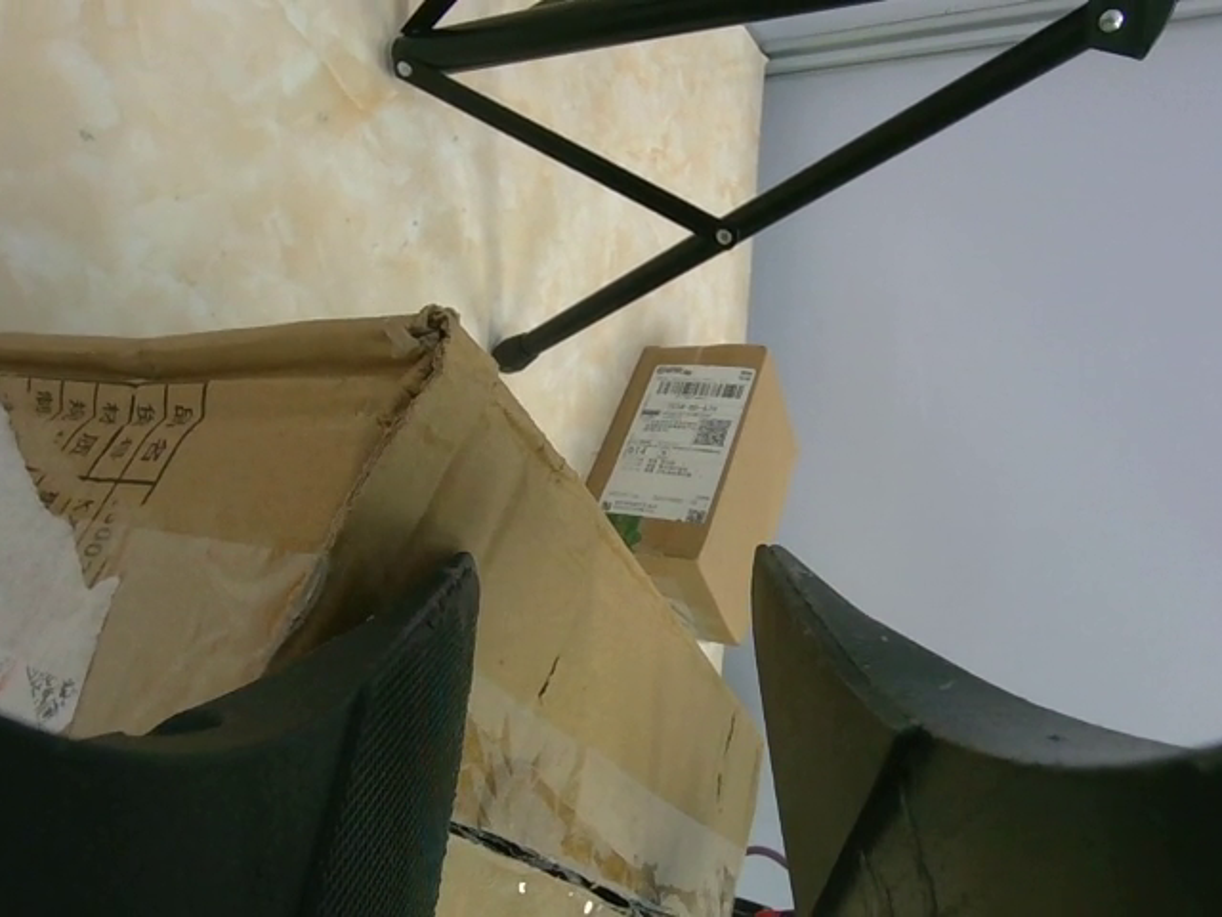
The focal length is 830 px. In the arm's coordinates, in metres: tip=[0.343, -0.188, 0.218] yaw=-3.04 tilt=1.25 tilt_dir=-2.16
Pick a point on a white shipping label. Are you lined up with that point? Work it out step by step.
White shipping label: at (684, 425)
Going straight down, the gripper lands at: (515, 555)
Offset right in the picture ≈ 0.386 m
Offset up in the picture ≈ 0.022 m
Picture right, in the arm's axes = (cos(yaw), sin(yaw)) = (cos(-3.04), sin(-3.04)) = (-0.995, -0.101)
Picture up, in the arm's axes = (-sin(yaw), cos(yaw)) = (0.101, -0.995)
Move = offset right × picture right + offset up × picture up = 0.386 × (-0.995, -0.101) + 0.022 × (0.101, -0.995) = (-0.382, -0.061) m
New position = tip + move = (0.343, -0.188) + (-0.382, -0.061) = (-0.039, -0.249) m
Distance to move = √((-0.382)² + (-0.061)²) = 0.387 m
Lined up (within 0.02 m)? 0.387 ≥ 0.02, so no
